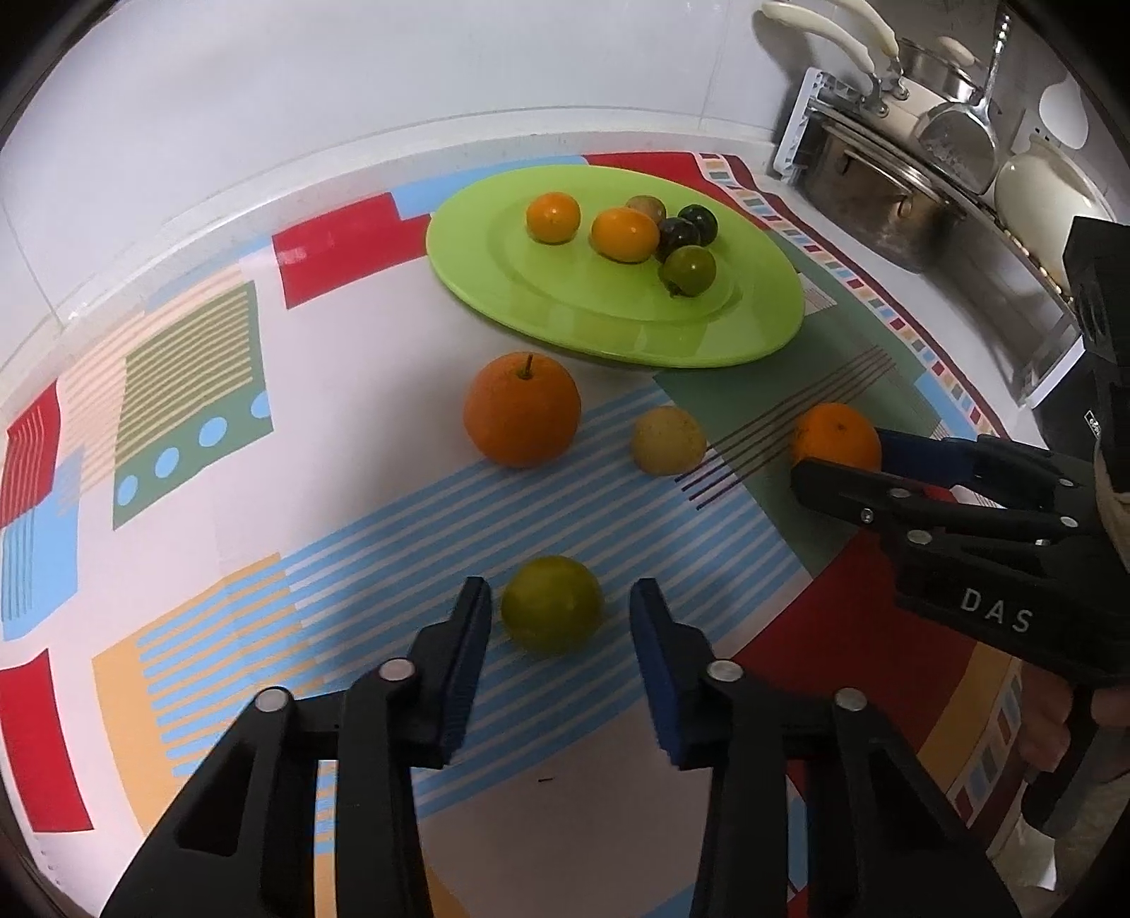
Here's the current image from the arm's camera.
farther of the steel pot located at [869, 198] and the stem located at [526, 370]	steel pot
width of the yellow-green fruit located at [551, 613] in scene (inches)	1.2
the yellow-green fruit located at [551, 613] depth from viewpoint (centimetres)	11.1
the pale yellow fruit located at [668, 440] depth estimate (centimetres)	14.4
